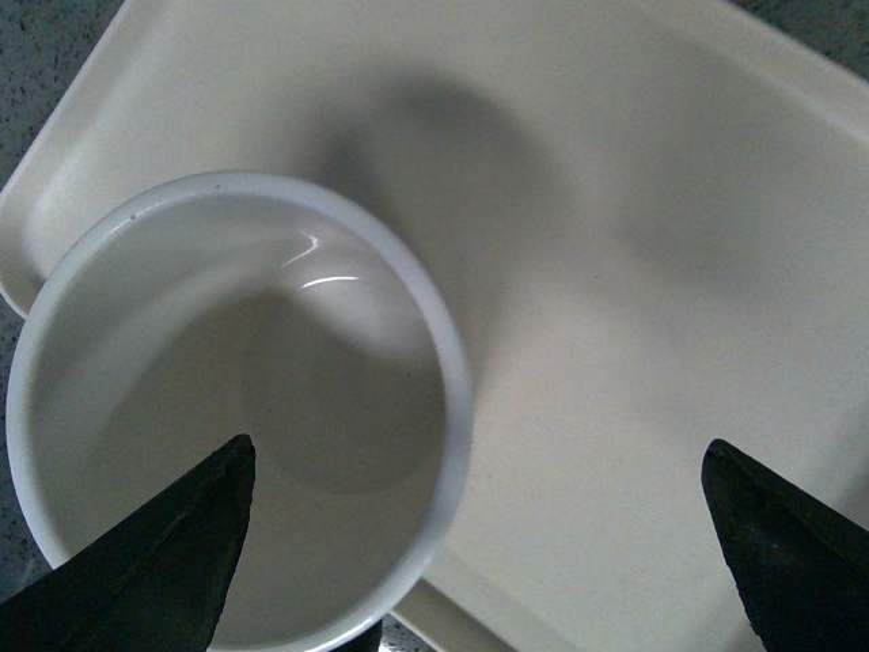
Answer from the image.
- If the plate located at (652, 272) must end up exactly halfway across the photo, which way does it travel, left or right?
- Left.
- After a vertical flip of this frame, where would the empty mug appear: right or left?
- Left.
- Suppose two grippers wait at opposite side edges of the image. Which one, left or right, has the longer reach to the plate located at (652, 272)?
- Left.
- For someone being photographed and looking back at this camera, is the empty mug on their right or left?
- Right.
